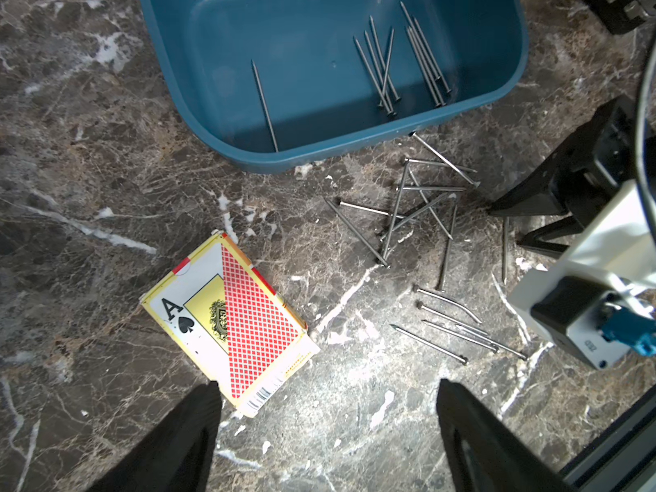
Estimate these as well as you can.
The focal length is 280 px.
how much further forward from fingertips to the playing card pack at <228, 319>
Use a full sentence.
In the pointing direction, the distance still to close between the jaws and the playing card pack at <228, 319> is 8.3 cm.
How far do the fingertips need to slide left or right to match up with the playing card pack at <228, 319>? Use a full sentence.
Seen from the wrist camera, the playing card pack at <228, 319> is offset from the fingertips by 6.9 cm left.
